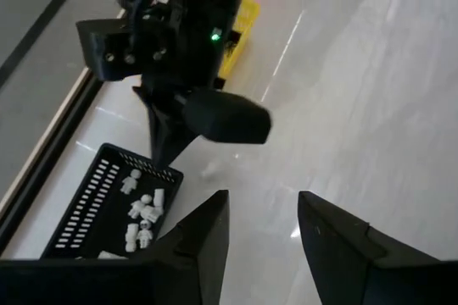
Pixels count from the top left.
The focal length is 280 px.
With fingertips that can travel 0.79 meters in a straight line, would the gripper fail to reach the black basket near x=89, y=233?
no
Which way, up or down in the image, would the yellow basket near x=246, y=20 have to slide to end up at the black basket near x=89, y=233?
down
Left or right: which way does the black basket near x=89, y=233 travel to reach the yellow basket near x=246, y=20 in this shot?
right
